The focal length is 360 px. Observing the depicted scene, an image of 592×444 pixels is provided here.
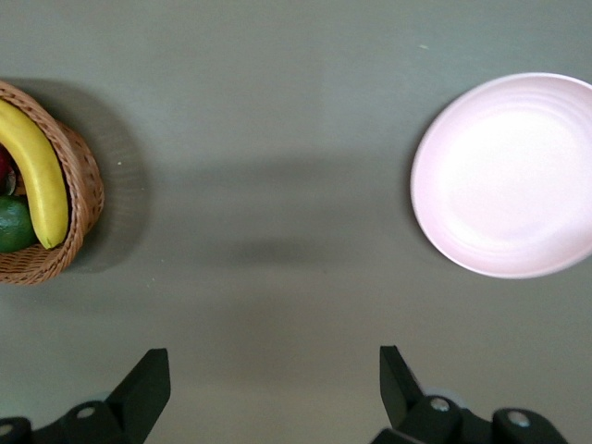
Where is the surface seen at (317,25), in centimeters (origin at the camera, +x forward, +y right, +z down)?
(36.5, 2.0, -20.3)

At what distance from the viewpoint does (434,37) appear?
13.72 inches

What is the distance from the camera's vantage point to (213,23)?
0.384 meters

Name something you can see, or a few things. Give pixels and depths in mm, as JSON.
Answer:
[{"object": "pink plate", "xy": [509, 177], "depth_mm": 360}]

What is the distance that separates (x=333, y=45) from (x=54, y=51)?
1.101 feet

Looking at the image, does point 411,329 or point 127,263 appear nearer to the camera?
point 411,329

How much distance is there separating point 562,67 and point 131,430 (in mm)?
432

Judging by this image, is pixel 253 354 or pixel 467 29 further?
pixel 253 354

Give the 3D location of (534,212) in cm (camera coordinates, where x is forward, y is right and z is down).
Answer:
(36.4, 24.2, -1.2)

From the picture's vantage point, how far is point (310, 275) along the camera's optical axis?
0.437 meters

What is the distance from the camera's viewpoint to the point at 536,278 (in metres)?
0.387

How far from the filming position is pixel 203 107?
40.9 centimetres

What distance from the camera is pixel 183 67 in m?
0.402

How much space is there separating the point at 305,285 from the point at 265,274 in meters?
0.052

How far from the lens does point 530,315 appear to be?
0.398 metres

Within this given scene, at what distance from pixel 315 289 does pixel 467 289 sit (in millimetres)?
174

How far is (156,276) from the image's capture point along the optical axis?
480 millimetres

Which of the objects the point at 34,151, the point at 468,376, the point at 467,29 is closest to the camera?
the point at 467,29
